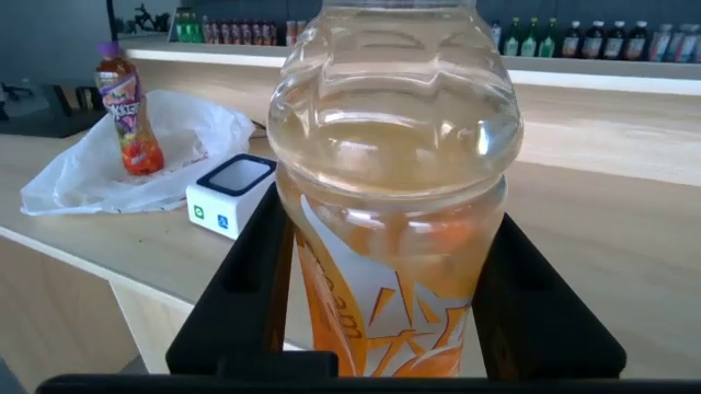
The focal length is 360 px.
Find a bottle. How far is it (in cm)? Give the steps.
Pixel: (115, 72)
Opposite edges: (106, 43), (146, 175)
Apparent size = √((146 - 106)² + (175 - 43)²) = 138 px
Physical size ≈ 22.0 cm
Depth = focal length · physical size / apparent size = 360 · 22.0 / 138 = 57.4 cm
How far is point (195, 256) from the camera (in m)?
0.438
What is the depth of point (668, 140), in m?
0.534
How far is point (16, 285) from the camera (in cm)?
101.7
